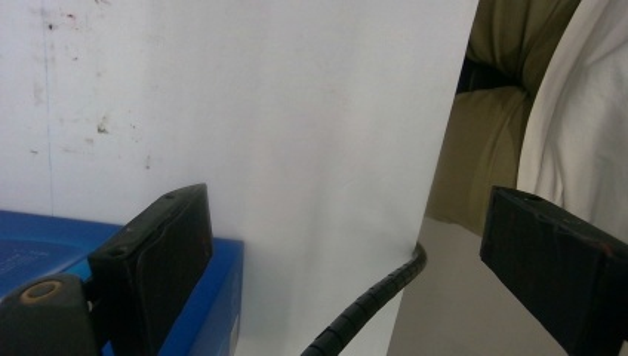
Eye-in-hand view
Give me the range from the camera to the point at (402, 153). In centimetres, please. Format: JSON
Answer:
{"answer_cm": 24.8}
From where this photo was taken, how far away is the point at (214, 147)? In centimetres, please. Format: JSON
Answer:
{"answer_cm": 24.6}
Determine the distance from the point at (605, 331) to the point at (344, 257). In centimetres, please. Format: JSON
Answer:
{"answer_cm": 21.2}
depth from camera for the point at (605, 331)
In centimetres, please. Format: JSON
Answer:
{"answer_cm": 6.2}
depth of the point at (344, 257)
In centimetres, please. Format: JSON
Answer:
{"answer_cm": 26.9}
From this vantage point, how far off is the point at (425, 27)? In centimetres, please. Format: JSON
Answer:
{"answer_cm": 22.6}
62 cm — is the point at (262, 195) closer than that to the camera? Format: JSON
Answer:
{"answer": true}
